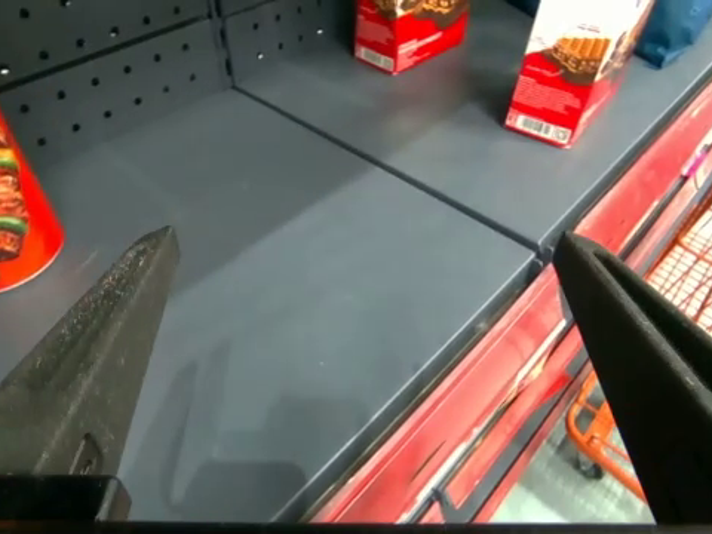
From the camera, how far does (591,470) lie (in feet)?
3.331

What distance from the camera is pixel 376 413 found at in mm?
220

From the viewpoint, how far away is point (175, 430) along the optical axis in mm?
210

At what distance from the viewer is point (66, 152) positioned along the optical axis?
1.136 feet

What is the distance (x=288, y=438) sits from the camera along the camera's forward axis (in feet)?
0.686

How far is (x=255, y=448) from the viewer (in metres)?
0.205

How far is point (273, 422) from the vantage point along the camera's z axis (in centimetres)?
21.4
